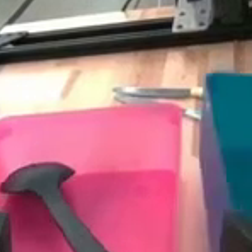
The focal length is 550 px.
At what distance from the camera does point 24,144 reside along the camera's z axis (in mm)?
534

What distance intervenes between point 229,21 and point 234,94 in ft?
1.095

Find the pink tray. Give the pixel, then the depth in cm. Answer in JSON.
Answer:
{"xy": [104, 176], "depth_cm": 52.2}

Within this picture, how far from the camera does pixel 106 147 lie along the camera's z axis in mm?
527

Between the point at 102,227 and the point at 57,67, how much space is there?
0.410 meters

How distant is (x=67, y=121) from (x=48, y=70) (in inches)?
12.12

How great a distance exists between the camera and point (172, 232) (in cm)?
43.2

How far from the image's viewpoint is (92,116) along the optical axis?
52.0cm

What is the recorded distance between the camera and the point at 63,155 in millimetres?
535

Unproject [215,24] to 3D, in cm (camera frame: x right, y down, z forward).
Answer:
(12.5, -14.5, 81.3)

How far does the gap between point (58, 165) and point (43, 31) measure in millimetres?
471

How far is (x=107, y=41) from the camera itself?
2.744ft

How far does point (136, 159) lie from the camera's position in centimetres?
52.6

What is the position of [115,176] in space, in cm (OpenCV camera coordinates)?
(-1.2, 4.7, 52.0)

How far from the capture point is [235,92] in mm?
496
